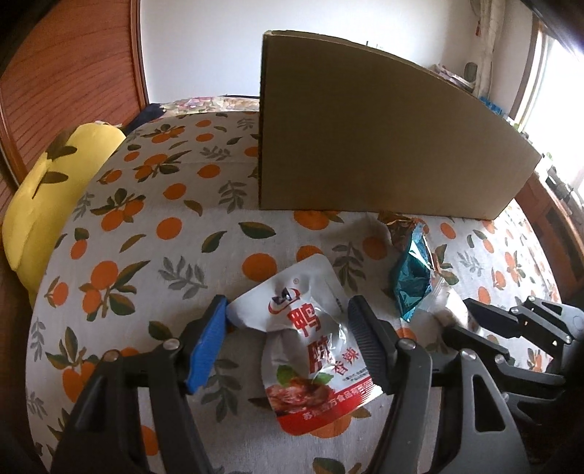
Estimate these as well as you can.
What's the depth of the white-and-red pouch located at [312, 350] in this frame? Answer in metres. Digits only.
=> 0.100
Could you work out the distance between the surface at [334, 386] and the white-and-red pouch located at [312, 350]? Answer in metres. Digits only.
=> 0.022
what's the real distance the surface at [335, 246] to the surface at [223, 100]
Answer in metres. Digits only.
=> 1.096
Give me the range from the camera to the surface at [287, 200]. Answer in metres. Digits only.
=> 0.160
So how far away from us is the surface at [211, 223] in this picture? Answer in metres. Digits only.
=> 0.155
Compute the depth of the surface at [477, 193] in camera coordinates. Answer in metres. Digits only.
=> 0.161
the depth at the surface at [334, 386]? Answer in metres. Digits only.
=> 0.092
